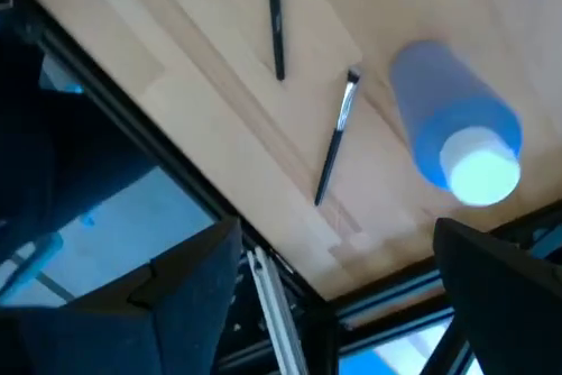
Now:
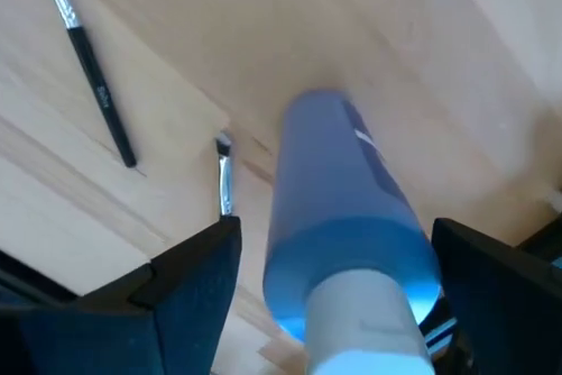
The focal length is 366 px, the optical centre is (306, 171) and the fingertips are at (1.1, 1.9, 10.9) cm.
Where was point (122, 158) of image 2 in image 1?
[276, 71]
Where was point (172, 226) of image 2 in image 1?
[295, 133]
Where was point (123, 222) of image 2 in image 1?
[260, 125]
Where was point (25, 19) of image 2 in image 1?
out of view
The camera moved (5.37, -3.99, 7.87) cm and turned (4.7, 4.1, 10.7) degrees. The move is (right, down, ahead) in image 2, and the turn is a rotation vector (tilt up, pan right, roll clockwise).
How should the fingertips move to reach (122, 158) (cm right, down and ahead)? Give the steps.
Same point in image 1: (276, 71)
Lens distortion: small
Without the rotation = (276, 71) rotated by (-4.7, -4.1, -10.7) degrees = (235, 111)
Parallax in x = 235 - 122 = 113 px
Pixels from centre = 235 - 306 = -71 px
Depth = (focal length * move right - pixels from centre * move ahead) / parallax = (366 * 5.37 - (-71) * 7.87) / 113 = (1965.42 - (-558.77)) / 113 = 2524.19 / 113 = 22.3 cm
Right of the camera = (x - centre x) * depth / focal length = (122 - 306) * 22.3 / 366 = -11.2 cm
Down from the camera = (y - centre y) * depth / focal length = (158 - 171) * 22.3 / 366 = -0.8 cm
Offset = (right, down, depth) - fingertips = (-11.2, -0.8, 22.3) - (1.1, 1.9, 10.9) = (-12.3, -2.7, 11.4) cm
Would the fingertips close on that exact spot? no
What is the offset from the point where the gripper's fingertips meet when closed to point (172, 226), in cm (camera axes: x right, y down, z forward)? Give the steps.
Same point in image 1: (295, 133)
Lens distortion: small
Without the rotation = (295, 133) rotated by (-4.7, -4.1, -10.7) degrees = (265, 168)
Parallax in x = 265 - 172 = 93 px
Pixels from centre = 265 - 306 = -41 px
Depth = (focal length * move right - pixels from centre * move ahead) / parallax = (366 * 5.37 - (-41) * 7.87) / 93 = (1965.42 - (-322.67)) / 93 = 2288.09 / 93 = 24.6 cm
Right of the camera = (x - centre x) * depth / focal length = (172 - 306) * 24.6 / 366 = -9.0 cm
Down from the camera = (y - centre y) * depth / focal length = (226 - 171) * 24.6 / 366 = 3.7 cm
Offset = (right, down, depth) - fingertips = (-9.0, 3.7, 24.6) - (1.1, 1.9, 10.9) = (-10.1, 1.8, 13.7) cm
Would the fingertips close on that exact spot? no
